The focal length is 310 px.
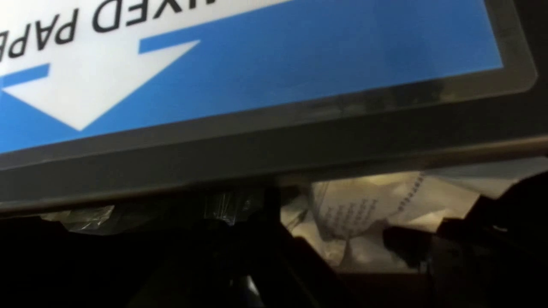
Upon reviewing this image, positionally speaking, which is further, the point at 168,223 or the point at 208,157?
the point at 168,223

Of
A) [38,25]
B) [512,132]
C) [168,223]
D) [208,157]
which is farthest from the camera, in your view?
[168,223]

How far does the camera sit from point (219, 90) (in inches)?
4.10

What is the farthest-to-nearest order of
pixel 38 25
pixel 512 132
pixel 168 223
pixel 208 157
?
pixel 168 223 → pixel 38 25 → pixel 208 157 → pixel 512 132

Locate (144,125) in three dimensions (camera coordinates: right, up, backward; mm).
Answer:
(-46, 11, -109)

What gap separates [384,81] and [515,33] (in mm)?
35

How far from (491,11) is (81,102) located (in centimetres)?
13.9

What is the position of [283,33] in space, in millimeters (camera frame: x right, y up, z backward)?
(3, 40, -103)

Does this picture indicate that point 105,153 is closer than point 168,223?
Yes

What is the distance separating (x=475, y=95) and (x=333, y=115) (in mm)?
37

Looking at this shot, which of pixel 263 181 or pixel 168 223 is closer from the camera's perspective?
pixel 263 181

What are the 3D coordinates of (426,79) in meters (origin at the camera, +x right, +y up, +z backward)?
(0.042, 0.021, -0.087)

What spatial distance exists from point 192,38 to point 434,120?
84 mm

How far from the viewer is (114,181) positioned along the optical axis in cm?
10.8

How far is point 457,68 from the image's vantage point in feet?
0.282

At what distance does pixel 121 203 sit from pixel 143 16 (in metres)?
0.073

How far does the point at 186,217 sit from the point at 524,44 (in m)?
0.448

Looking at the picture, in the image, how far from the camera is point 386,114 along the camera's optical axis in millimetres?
88

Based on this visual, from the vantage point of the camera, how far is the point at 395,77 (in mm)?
90

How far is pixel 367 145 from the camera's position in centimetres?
8.8

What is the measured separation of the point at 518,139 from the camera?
7.9cm

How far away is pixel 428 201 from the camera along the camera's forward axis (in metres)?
0.107

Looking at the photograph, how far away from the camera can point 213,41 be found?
0.110 metres
